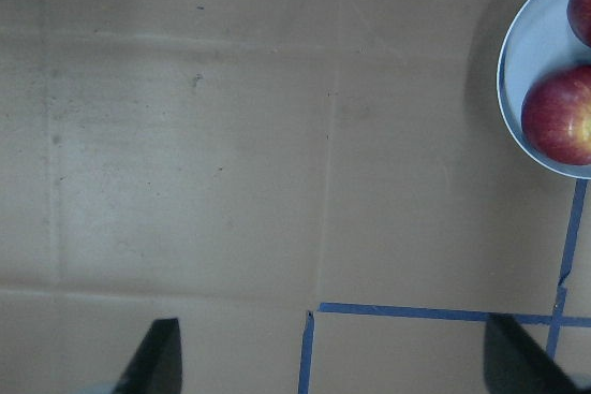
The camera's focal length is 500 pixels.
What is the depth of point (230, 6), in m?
0.427
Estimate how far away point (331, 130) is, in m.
0.447
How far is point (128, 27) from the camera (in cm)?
43.0
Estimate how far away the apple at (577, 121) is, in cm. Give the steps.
Actual span ≈ 7.7 cm
Edges: (577, 66), (577, 164)
Span in pixels = 164 - 66 = 98 px
Depth = focal length · actual span / span in pixels = 500 · 7.7 / 98 = 39.3 cm
